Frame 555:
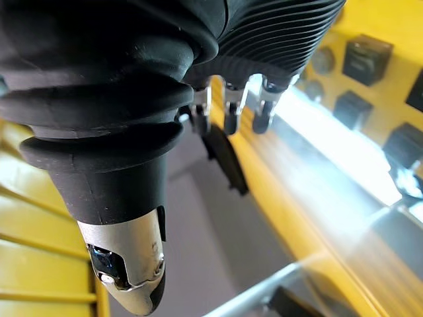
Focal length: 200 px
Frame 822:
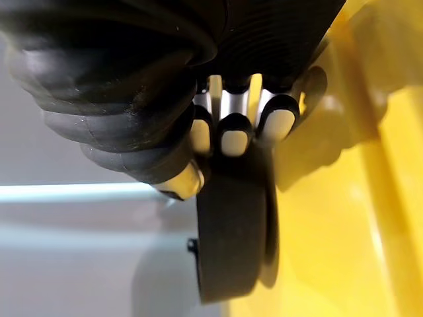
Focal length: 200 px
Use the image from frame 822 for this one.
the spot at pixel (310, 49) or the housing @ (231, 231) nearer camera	the spot at pixel (310, 49)
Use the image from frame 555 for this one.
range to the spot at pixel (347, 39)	566 millimeters
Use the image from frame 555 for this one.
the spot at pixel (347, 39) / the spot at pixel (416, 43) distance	181 millimeters
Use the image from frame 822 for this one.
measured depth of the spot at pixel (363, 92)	107 millimeters
